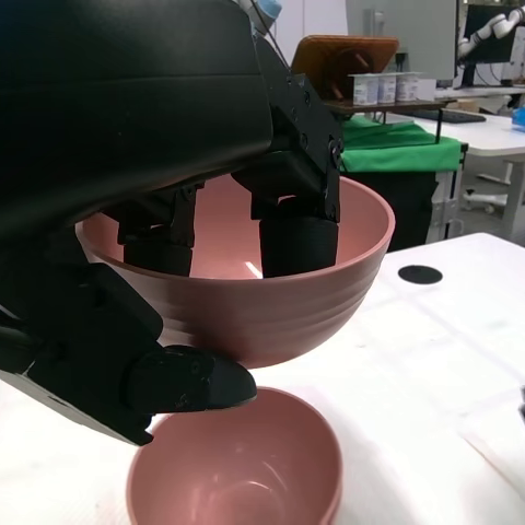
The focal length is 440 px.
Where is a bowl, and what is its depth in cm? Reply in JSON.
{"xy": [260, 462], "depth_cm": 28.9}
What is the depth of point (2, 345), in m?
0.082
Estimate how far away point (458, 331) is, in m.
0.477
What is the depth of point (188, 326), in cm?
13.0
